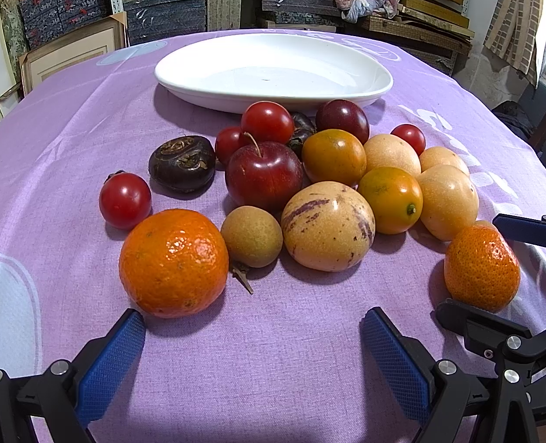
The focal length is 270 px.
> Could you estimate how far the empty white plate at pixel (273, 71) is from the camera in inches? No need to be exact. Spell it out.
eleven inches
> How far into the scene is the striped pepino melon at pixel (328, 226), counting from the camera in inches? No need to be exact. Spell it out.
four inches
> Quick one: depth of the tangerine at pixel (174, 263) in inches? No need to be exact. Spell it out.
three inches
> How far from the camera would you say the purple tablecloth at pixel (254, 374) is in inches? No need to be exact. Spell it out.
four inches
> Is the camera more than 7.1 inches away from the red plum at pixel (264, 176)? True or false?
false
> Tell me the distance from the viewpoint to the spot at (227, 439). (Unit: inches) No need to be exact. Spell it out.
three inches
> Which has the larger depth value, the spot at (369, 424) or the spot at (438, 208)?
the spot at (438, 208)
